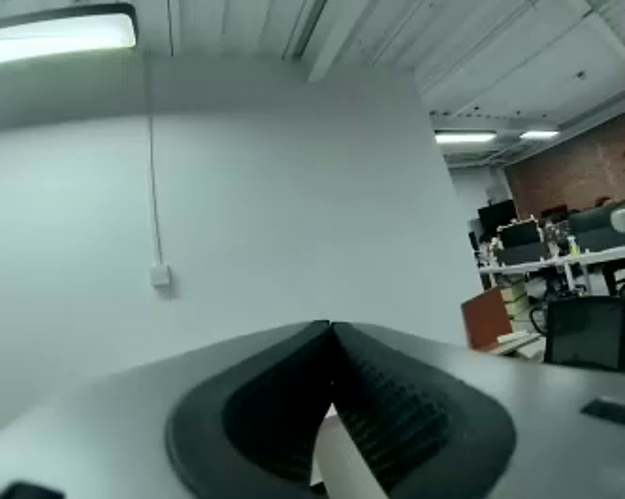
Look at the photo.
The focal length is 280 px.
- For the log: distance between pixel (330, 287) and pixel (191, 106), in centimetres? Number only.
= 133.8
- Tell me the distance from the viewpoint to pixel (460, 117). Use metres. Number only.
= 3.369
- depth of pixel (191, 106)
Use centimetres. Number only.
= 146.8
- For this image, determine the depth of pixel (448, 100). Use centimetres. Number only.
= 284.9
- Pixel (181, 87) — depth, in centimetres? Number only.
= 145.8
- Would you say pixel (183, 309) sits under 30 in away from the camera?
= No
